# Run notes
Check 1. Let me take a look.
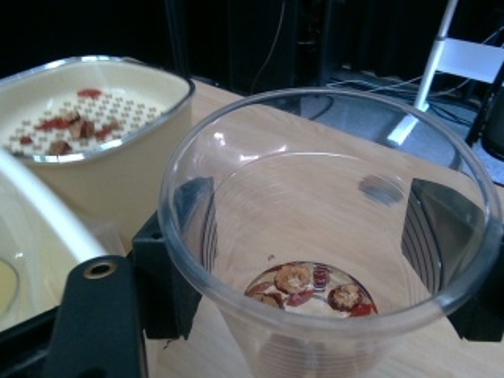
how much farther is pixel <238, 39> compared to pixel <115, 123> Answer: Approx. 49.3 in.
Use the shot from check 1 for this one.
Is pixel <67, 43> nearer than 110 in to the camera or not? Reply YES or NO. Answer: YES.
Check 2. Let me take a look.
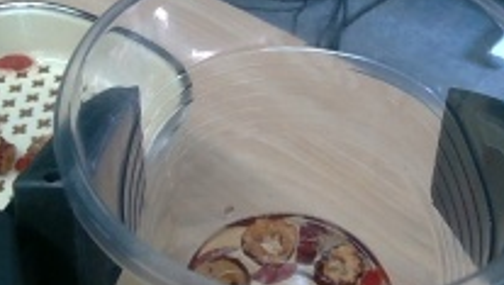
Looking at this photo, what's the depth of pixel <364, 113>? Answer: Approx. 5.7 in.
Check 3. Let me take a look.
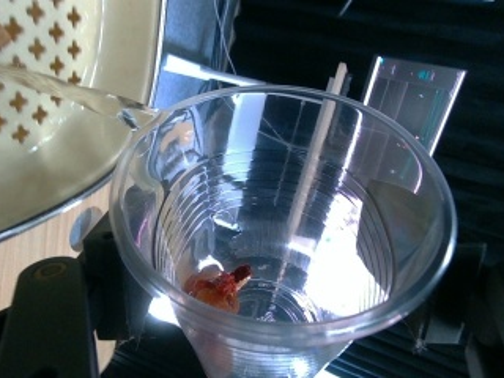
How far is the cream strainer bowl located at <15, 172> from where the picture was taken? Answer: Approx. 4.8 in.
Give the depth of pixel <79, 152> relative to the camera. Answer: Approx. 5.6 in.
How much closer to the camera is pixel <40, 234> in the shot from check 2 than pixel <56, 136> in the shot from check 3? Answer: 2.6 in.
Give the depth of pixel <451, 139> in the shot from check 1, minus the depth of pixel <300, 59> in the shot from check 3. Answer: -73.5 in.
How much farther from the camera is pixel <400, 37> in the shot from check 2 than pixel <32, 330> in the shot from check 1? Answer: 2.2 in.
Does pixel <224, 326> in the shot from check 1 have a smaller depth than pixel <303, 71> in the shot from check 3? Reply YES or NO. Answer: YES.
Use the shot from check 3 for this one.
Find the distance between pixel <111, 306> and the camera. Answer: Approx. 2.9 in.
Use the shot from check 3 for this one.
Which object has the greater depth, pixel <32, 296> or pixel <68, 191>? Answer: Pixel <68, 191>.
